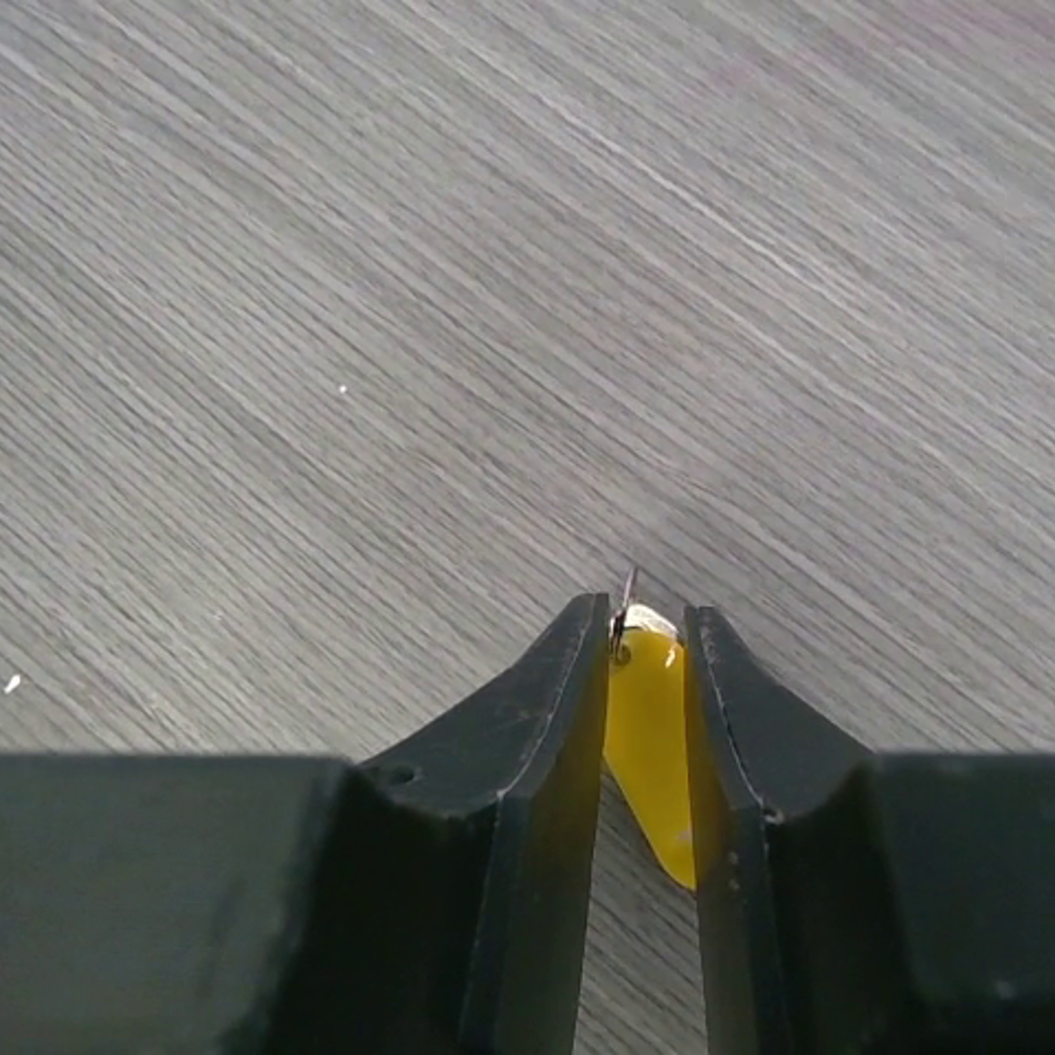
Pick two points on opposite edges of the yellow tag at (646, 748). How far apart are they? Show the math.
Real span: about 4.2 cm
Edges: (640, 605), (651, 848)
Span in the image = sqrt((651 - 640)^2 + (848 - 605)^2) = 243 px
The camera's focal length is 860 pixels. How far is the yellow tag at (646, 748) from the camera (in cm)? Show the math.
Depth = focal length * real span / span in the image = 860 * 4.2 / 243 = 14.9 cm
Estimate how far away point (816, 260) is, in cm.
18.5
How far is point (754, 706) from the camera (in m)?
0.098
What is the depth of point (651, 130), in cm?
19.2
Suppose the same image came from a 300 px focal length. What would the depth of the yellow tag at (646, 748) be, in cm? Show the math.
Depth = focal length * real span / span in the image = 300 * 4.2 / 243 = 5.2 cm
